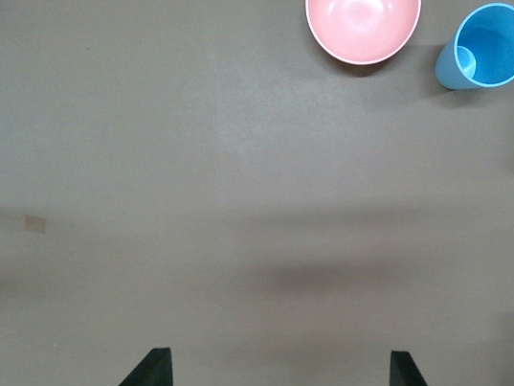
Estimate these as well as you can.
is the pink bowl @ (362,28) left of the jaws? no
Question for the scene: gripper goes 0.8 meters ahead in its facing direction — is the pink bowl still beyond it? no
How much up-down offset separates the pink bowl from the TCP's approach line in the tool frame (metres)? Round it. up 0.27 meters
